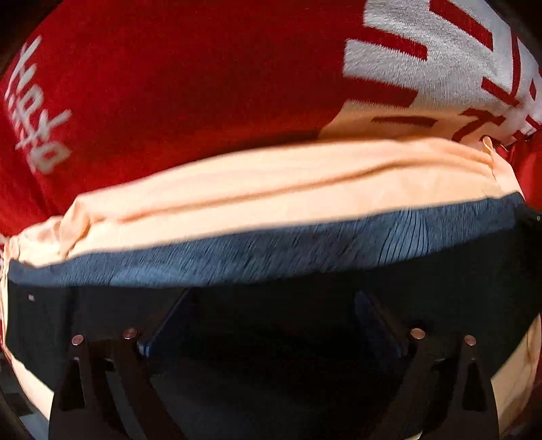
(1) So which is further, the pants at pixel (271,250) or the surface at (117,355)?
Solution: The pants at pixel (271,250).
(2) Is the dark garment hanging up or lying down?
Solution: Lying down, spread out.
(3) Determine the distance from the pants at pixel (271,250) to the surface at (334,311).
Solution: Roughly 5.9cm.
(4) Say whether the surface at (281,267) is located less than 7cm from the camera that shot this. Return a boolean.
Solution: False
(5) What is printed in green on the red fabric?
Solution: The printing is whitish, not green.
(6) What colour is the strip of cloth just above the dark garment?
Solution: The strip of cloth is a pale peach colour.
